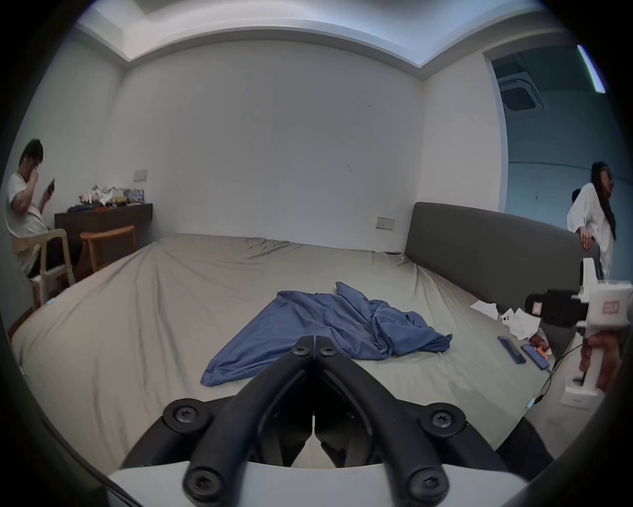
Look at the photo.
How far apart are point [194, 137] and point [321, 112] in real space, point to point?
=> About 1016mm
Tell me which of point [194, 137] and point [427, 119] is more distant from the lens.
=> Point [427, 119]
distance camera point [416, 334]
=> About 435mm
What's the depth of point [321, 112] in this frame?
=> About 1192mm
